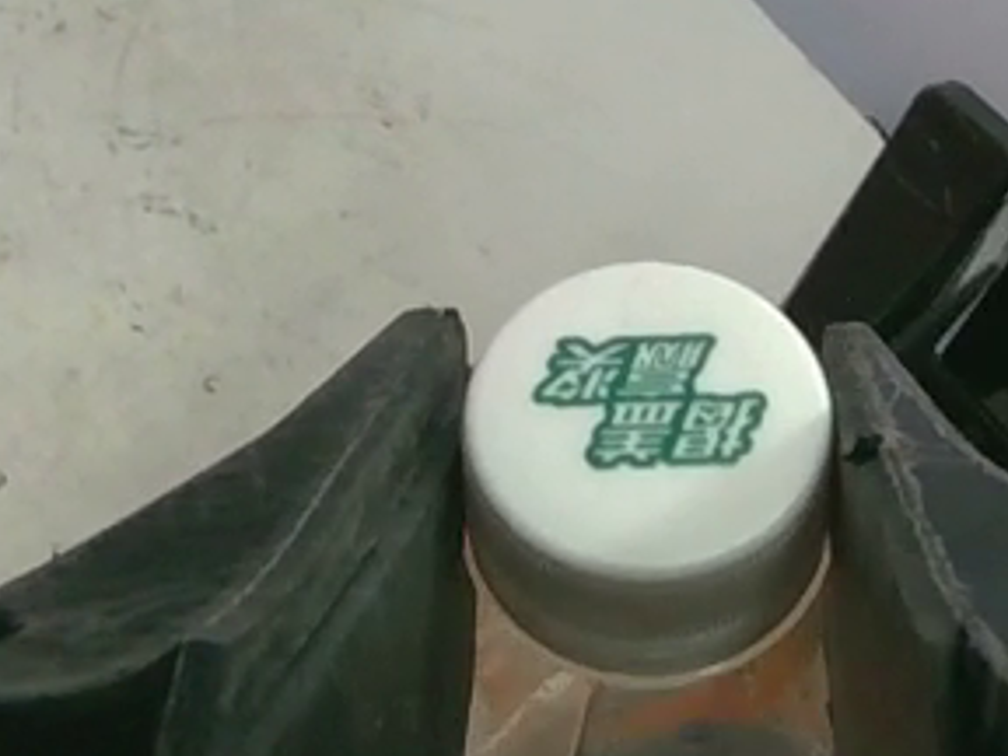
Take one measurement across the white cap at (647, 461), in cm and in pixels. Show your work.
Actual size ≈ 3.3 cm
Edge pixels: (647, 264), (647, 677)
Apparent size = 677 - 264 = 413 px
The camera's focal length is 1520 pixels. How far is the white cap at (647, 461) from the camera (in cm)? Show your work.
Depth = focal length * actual size / apparent size = 1520 * 3.3 / 413 = 12.1 cm
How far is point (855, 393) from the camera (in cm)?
11.9
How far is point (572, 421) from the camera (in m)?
0.120
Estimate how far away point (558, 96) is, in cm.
70.0
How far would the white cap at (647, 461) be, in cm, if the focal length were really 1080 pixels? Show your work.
Depth = focal length * actual size / apparent size = 1080 * 3.3 / 413 = 8.6 cm
